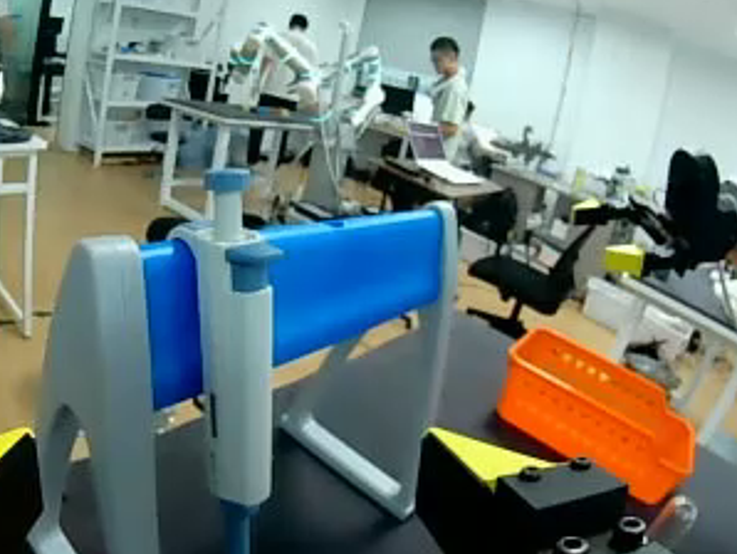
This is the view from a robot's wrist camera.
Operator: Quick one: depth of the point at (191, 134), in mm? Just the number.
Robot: 4319
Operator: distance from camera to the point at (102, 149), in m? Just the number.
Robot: 3.938
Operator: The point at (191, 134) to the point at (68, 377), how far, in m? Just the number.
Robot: 4.553
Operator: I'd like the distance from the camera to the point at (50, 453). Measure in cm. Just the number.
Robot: 23.3
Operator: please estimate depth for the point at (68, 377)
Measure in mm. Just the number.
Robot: 189
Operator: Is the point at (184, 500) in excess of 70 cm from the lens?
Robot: no
